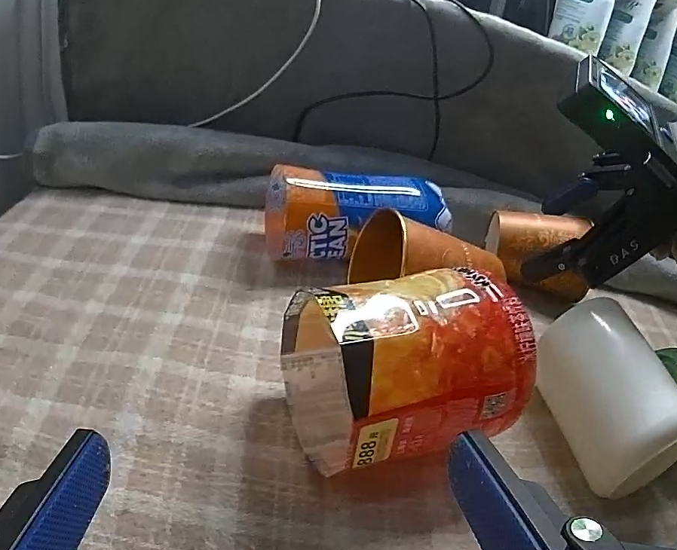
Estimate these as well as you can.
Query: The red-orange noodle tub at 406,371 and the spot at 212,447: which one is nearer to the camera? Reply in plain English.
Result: Of the red-orange noodle tub at 406,371 and the spot at 212,447, the camera is closer to the red-orange noodle tub at 406,371.
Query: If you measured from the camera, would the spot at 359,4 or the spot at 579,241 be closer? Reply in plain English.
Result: From the camera's viewpoint, the closer of the spot at 359,4 and the spot at 579,241 is the spot at 579,241.
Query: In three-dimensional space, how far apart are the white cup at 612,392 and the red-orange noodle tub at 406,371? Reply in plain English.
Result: The estimated distance from the red-orange noodle tub at 406,371 to the white cup at 612,392 is 12.4 centimeters.
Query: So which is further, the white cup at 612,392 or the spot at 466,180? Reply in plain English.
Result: As for the white cup at 612,392 and the spot at 466,180, the farther away is the spot at 466,180.
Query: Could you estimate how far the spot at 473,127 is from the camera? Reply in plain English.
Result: In this image, the depth of the spot at 473,127 is roughly 39.2 centimeters.
